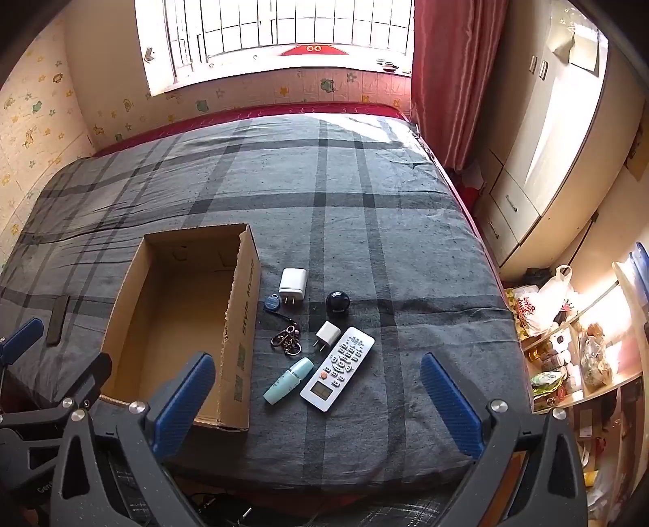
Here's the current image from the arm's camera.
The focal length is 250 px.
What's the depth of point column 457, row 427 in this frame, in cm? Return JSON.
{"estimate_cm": 7.3}
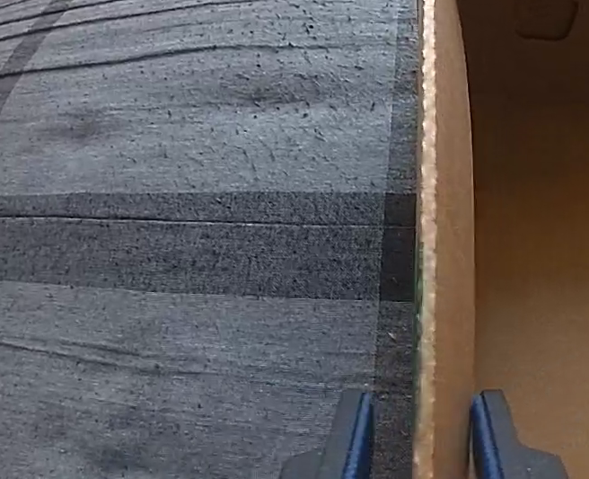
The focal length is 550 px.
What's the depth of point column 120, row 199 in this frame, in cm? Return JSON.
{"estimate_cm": 27.4}
